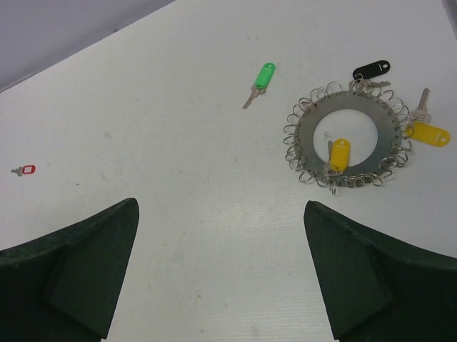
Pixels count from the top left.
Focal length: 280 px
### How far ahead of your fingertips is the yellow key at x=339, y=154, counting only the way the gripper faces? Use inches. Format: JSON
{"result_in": 7.3}

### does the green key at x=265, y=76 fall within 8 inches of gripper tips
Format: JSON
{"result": false}

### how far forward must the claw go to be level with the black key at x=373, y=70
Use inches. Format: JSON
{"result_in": 11.0}

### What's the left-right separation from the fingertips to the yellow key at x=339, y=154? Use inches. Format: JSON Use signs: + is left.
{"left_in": -6.3}

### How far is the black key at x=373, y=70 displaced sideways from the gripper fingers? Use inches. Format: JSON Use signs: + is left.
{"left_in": -8.3}

